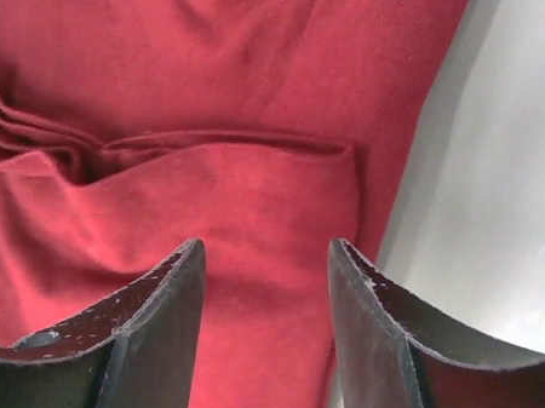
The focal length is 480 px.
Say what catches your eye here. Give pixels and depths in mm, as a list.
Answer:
- maroon cloth [193,26]: 181 mm

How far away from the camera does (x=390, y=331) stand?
8.2 centimetres

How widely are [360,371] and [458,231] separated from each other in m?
0.09

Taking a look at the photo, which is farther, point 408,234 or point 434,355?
point 408,234

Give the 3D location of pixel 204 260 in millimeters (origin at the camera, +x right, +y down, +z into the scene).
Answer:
(-20, 16, 137)

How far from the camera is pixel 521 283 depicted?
163 mm

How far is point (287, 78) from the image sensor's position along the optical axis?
0.17 m

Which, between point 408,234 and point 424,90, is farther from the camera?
point 408,234

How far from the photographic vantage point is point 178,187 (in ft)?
0.60

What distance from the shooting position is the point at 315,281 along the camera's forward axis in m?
0.17

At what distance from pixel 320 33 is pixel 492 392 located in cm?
14.0

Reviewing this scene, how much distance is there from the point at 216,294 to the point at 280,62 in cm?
9.3

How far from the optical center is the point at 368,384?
0.286 ft

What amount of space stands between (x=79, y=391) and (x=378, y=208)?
13.1cm

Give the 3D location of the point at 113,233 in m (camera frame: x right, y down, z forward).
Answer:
(-0.065, 0.012, 0.194)

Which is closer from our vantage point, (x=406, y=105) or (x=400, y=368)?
(x=400, y=368)

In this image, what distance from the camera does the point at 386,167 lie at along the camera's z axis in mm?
161

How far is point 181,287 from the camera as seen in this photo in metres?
0.11
